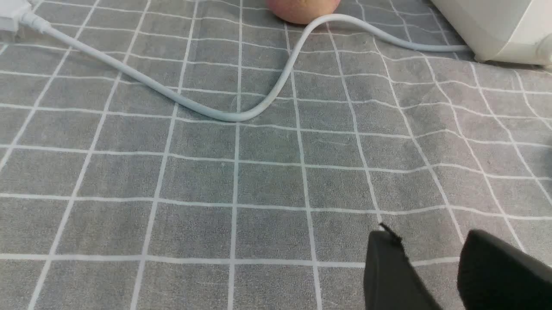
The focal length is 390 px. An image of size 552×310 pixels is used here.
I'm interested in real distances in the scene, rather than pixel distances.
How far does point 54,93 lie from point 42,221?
114mm

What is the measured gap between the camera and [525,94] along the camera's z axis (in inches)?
15.77

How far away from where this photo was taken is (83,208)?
0.23 m

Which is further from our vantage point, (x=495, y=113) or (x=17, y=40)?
(x=495, y=113)

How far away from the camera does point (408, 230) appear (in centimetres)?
25.5

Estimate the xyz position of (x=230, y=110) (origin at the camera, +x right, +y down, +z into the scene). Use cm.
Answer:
(-3.8, -3.9, 30.7)

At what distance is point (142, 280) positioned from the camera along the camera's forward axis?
20.4cm

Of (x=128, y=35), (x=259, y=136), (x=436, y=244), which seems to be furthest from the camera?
(x=128, y=35)

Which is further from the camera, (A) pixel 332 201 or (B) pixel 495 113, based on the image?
(B) pixel 495 113

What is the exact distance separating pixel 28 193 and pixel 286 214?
15.3cm

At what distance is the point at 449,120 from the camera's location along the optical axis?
13.56 inches

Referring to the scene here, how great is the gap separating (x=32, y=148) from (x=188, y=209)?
11.0cm

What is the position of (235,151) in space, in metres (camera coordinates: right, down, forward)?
(-0.031, -0.006, 0.278)

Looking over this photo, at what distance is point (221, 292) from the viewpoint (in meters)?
0.21

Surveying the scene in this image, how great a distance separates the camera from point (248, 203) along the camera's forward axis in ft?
0.82

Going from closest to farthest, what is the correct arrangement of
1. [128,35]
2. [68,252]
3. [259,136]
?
[68,252], [259,136], [128,35]

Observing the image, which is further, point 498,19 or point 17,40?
point 498,19

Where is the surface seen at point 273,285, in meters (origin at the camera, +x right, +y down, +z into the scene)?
(-0.003, 0.069, 0.215)

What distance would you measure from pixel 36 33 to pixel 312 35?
254 millimetres

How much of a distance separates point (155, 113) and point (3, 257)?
134 mm

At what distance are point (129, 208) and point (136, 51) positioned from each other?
0.553 ft

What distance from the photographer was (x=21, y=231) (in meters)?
0.21

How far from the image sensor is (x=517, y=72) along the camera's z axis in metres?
0.42
